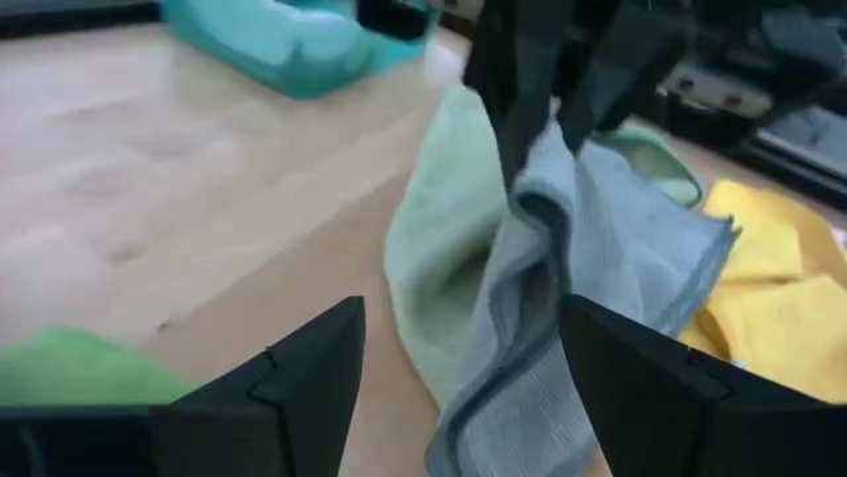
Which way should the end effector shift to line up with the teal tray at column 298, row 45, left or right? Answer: Left.
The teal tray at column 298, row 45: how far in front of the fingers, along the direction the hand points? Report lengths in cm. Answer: About 27.8 cm.
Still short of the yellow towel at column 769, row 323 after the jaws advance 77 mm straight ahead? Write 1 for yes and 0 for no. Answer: 1
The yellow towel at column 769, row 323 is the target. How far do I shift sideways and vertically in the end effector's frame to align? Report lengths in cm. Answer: Right 20.3 cm, down 8.3 cm.
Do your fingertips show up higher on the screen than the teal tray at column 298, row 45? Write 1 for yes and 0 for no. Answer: 0.
